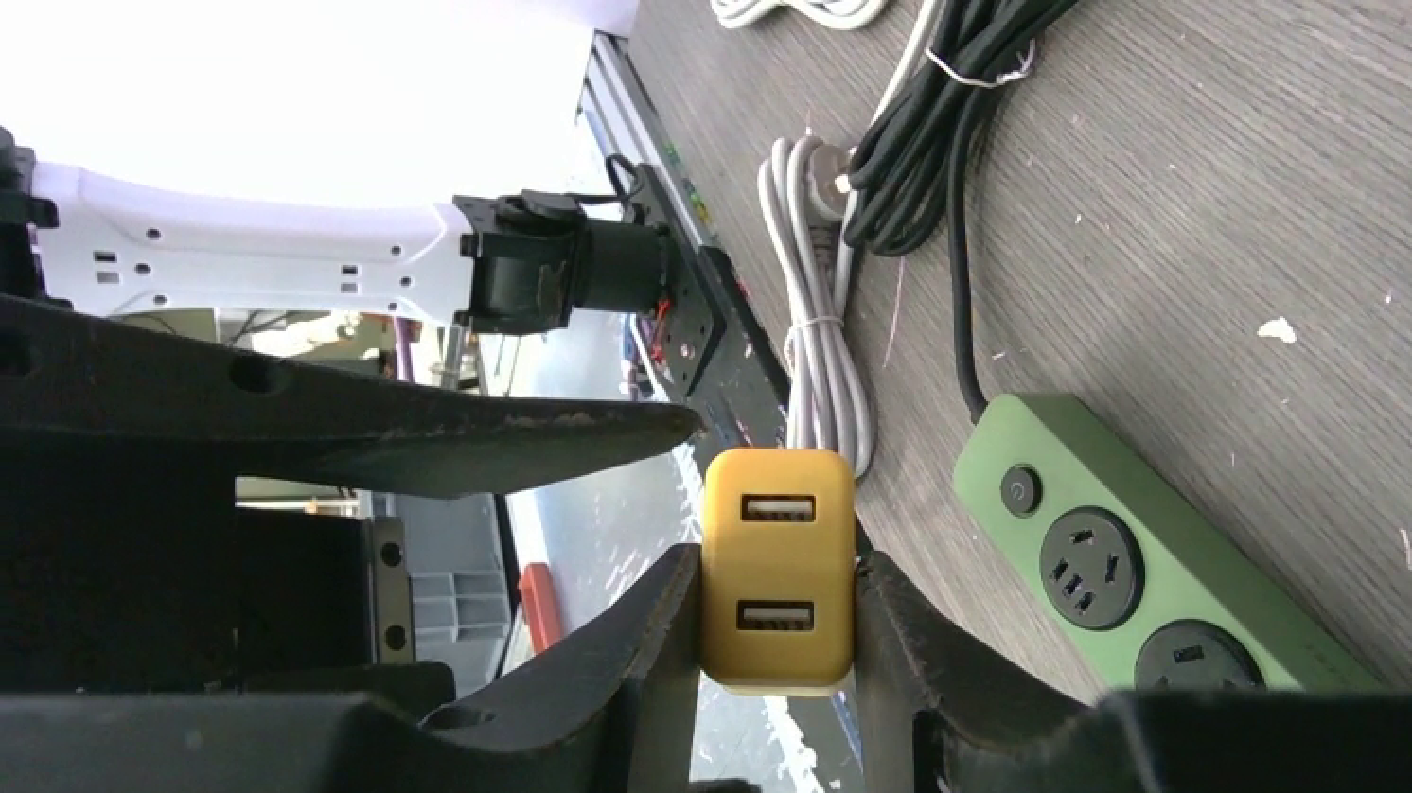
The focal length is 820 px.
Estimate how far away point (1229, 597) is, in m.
0.211
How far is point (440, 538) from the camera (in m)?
1.145
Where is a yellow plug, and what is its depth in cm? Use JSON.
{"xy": [776, 502], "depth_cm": 13.7}
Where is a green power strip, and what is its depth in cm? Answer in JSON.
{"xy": [1172, 614], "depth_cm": 21.9}
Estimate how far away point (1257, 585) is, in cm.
21.9
